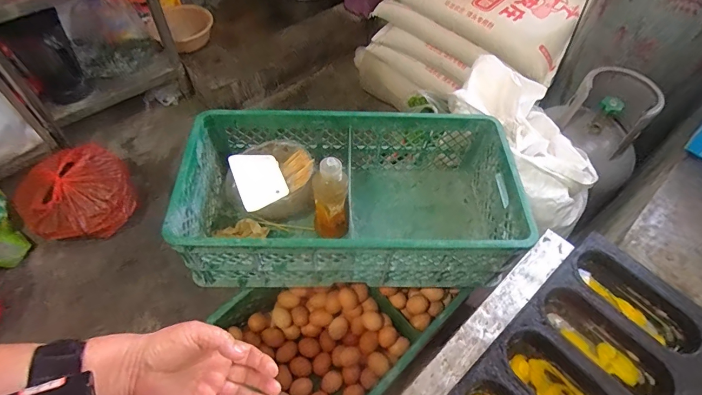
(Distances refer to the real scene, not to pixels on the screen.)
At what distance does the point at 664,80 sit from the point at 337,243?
1001 millimetres

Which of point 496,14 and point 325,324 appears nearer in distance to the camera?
point 325,324

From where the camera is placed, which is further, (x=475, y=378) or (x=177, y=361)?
(x=475, y=378)

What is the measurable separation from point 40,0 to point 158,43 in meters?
0.519

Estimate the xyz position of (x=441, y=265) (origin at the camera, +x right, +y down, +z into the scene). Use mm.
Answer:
(175, 132, 746)

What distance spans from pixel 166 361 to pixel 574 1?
5.280 ft

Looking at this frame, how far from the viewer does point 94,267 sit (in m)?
1.396

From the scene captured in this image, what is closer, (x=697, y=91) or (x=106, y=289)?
(x=697, y=91)

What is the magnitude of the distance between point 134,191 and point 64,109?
1.298 feet

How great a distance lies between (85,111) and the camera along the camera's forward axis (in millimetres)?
1553

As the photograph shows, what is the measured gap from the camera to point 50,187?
1277 mm

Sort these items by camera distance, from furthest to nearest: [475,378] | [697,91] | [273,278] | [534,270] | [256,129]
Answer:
1. [697,91]
2. [256,129]
3. [273,278]
4. [534,270]
5. [475,378]

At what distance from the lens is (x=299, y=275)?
30.45 inches

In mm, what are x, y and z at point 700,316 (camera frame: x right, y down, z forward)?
(509, 173, 563)

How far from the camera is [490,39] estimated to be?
137.3cm

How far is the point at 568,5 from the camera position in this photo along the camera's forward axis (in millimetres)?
1323

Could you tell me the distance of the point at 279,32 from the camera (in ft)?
6.329

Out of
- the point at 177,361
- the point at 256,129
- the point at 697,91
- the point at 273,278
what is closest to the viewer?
the point at 177,361

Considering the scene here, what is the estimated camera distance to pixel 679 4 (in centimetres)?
91.8

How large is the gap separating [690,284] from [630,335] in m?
0.230

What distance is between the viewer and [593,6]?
1148mm

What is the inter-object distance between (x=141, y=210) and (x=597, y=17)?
64.82 inches

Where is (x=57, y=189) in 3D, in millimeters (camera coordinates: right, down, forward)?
(-972, -26, 1276)
